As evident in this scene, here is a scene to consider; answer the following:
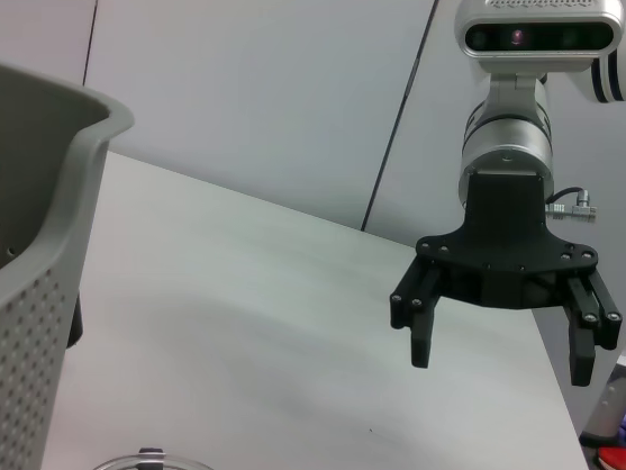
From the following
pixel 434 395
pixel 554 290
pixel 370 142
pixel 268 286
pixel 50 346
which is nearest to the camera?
pixel 50 346

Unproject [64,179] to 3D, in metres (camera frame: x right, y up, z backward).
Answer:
(-0.084, 0.019, -0.234)

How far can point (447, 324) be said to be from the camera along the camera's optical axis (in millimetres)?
658

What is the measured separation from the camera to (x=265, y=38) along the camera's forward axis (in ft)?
2.711

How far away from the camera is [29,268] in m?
0.221

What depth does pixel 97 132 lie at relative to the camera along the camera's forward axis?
0.251m

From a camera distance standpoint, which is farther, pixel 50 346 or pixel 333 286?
pixel 333 286

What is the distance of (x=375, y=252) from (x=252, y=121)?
23.0cm

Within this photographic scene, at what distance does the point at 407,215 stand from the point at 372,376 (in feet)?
1.260

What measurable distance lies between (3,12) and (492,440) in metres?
0.741

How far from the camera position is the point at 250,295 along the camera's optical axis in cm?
60.1

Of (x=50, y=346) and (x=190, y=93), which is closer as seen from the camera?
(x=50, y=346)

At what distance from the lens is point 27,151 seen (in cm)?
31.3

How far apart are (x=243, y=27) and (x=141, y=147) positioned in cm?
20.4

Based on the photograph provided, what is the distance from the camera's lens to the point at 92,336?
1.556 feet

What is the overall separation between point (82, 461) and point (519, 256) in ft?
0.824

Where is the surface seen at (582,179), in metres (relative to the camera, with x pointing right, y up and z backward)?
(0.329, 0.068, -0.837)

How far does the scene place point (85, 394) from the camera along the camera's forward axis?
1.363 feet

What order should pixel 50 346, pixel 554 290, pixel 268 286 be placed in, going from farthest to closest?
pixel 268 286 → pixel 554 290 → pixel 50 346

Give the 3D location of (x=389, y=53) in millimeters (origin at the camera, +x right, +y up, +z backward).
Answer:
(91, 216, -817)

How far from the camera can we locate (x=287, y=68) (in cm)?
83.4

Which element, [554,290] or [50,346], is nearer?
[50,346]

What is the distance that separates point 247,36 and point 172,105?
129 millimetres
